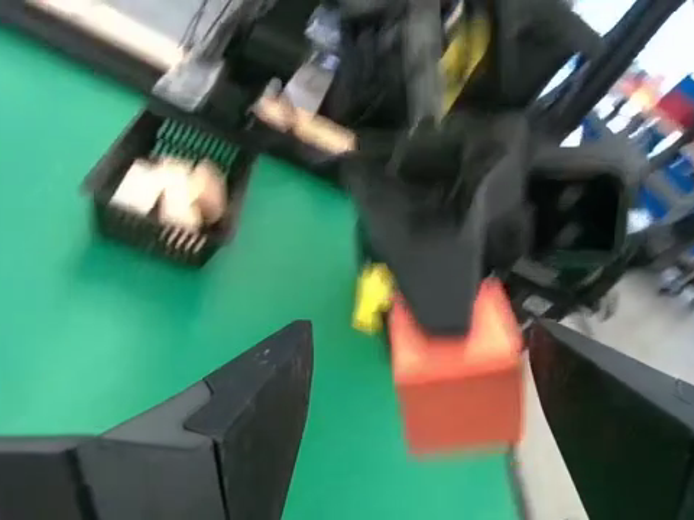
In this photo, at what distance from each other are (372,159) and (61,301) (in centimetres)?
27.4

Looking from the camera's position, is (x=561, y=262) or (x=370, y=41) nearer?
(x=370, y=41)

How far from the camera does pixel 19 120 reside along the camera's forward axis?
16.85 inches

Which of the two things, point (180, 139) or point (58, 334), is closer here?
point (58, 334)

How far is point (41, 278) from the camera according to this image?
13.14 inches

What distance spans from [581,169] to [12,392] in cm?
32.0

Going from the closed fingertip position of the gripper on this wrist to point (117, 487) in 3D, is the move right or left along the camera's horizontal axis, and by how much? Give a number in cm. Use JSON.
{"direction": "left", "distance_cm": 3.6}

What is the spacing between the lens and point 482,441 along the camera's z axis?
0.369ft

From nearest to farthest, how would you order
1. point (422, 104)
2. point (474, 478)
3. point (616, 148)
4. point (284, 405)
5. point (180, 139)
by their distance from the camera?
1. point (284, 405)
2. point (422, 104)
3. point (616, 148)
4. point (474, 478)
5. point (180, 139)

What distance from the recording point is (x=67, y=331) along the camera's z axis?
0.316 m

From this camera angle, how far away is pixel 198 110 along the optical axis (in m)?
0.553

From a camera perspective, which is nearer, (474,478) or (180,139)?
(474,478)

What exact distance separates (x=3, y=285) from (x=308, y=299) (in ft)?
0.750

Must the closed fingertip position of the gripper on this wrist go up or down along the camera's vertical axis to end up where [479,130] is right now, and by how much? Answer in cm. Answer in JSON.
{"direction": "up", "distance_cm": 6.2}

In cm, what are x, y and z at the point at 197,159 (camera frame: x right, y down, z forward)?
(-14.9, -10.1, 48.0)

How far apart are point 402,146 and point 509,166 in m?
0.037

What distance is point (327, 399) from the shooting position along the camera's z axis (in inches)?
14.73

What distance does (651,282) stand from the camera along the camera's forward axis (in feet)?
12.079

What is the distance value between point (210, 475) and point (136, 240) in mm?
358

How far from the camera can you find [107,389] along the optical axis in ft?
0.991

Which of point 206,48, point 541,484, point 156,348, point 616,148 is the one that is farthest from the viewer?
point 206,48

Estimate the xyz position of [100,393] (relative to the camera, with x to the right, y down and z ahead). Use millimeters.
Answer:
(-153, 83, 298)

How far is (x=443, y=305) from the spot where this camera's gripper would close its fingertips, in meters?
0.012

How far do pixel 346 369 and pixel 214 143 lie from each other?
25.9 cm

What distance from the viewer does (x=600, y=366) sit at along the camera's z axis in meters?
0.076

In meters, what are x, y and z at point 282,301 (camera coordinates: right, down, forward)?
(-0.057, 0.037, 0.427)

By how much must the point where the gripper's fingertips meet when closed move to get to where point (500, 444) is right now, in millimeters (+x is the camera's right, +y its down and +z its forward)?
(21, 25, 4)
